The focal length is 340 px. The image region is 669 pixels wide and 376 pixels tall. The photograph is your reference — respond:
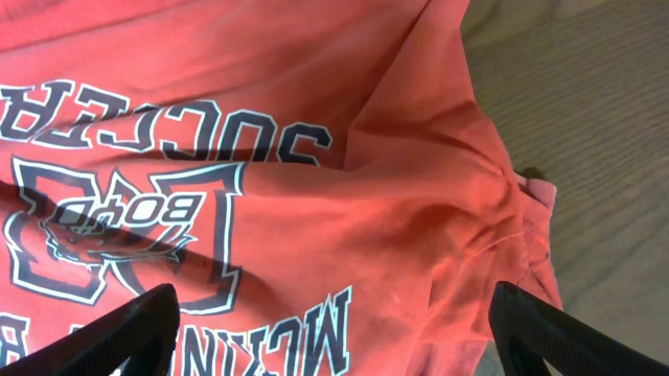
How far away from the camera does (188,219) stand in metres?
0.202

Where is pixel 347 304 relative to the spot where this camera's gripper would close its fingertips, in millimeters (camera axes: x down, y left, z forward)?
(32, -9, 99)

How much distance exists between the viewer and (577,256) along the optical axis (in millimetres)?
207

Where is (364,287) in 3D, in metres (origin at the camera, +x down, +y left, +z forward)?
(0.058, -0.019, 0.193)

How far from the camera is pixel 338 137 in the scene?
0.209 m

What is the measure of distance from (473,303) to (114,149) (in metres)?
0.234

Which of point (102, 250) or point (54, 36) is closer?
point (102, 250)

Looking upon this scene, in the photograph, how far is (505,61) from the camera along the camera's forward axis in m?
0.214

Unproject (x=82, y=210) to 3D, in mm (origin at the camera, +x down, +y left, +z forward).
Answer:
(14, 152, 204)

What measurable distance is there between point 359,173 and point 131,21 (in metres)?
0.171

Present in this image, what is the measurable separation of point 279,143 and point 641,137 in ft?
0.741

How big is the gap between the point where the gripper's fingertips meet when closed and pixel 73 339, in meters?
0.058

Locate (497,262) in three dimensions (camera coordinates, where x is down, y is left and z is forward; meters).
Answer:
(0.044, -0.096, 0.196)

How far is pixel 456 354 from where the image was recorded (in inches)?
7.76

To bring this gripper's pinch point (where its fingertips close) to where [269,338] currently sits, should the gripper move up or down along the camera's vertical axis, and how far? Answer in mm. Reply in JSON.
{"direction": "down", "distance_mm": 51}

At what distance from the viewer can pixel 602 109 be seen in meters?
0.211

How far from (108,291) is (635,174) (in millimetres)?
328

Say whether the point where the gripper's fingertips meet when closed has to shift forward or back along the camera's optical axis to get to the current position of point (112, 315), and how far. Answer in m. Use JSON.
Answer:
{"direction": "back", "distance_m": 0.021}

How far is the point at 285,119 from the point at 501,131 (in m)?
0.135

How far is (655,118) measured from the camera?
211mm

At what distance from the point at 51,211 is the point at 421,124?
231 mm

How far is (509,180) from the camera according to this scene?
0.634ft

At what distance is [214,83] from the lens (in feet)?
0.691
